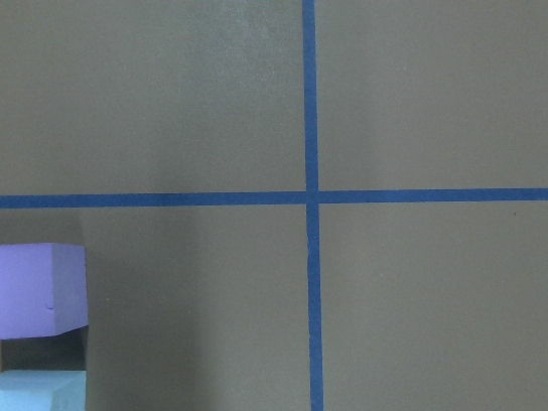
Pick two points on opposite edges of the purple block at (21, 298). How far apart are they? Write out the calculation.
Real size ~ 5.9 cm
Opposite edges: (19, 245), (23, 336)
Apparent size = sqrt((23 - 19)**2 + (336 - 245)**2) = 91 px
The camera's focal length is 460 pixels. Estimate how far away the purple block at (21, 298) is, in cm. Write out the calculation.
Depth = focal length * real size / apparent size = 460 * 5.9 / 91 = 29.8 cm
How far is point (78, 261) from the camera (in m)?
0.346
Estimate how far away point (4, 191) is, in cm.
36.2
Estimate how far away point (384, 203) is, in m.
0.375
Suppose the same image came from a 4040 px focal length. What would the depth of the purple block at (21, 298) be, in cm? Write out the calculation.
Depth = focal length * real size / apparent size = 4040 * 5.9 / 91 = 261.9 cm
